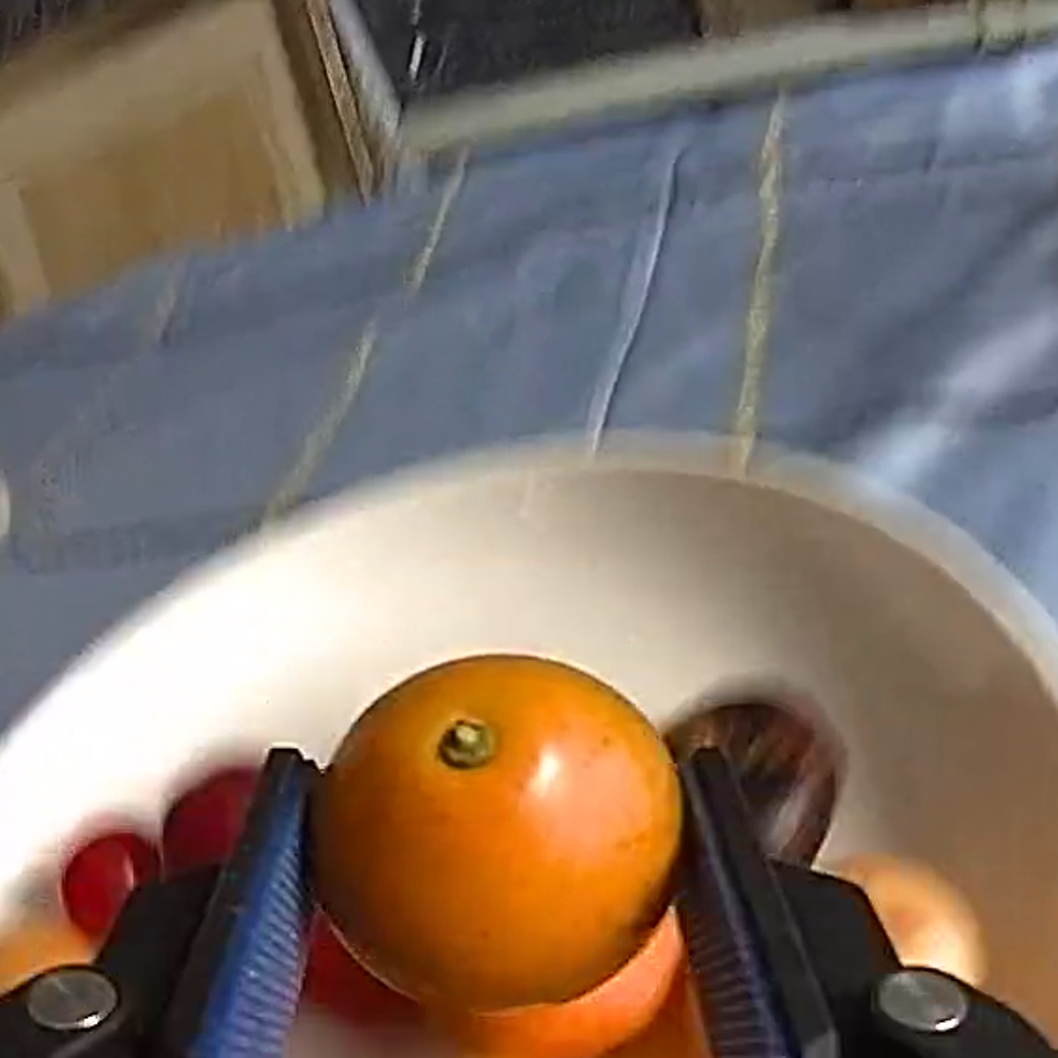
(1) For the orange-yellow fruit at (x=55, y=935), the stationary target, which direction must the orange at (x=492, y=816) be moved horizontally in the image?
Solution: left
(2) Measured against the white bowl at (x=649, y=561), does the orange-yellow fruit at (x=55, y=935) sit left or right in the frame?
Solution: left
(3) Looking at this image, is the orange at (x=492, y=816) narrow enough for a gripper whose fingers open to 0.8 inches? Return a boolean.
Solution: false
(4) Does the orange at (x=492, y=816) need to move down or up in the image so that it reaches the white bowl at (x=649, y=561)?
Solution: up
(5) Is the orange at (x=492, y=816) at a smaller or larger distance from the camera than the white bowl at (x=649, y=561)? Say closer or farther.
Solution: closer
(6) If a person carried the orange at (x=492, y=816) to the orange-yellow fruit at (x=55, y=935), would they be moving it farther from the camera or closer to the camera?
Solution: farther
